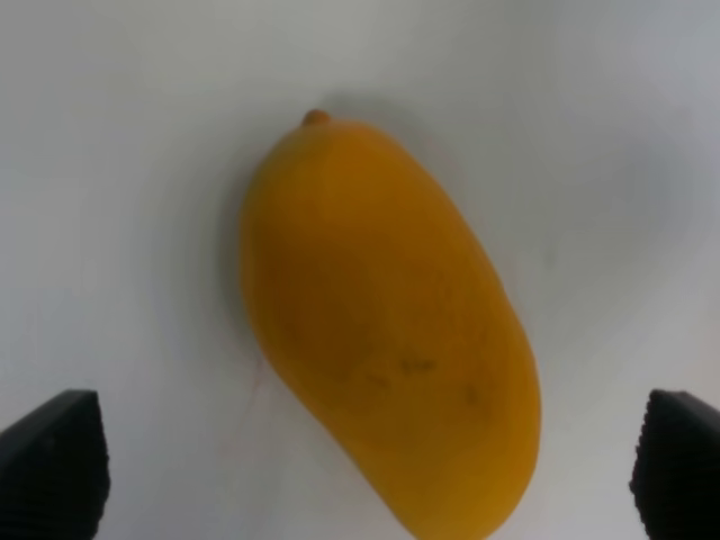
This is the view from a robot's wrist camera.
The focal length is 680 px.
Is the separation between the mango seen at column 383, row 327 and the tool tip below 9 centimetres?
yes
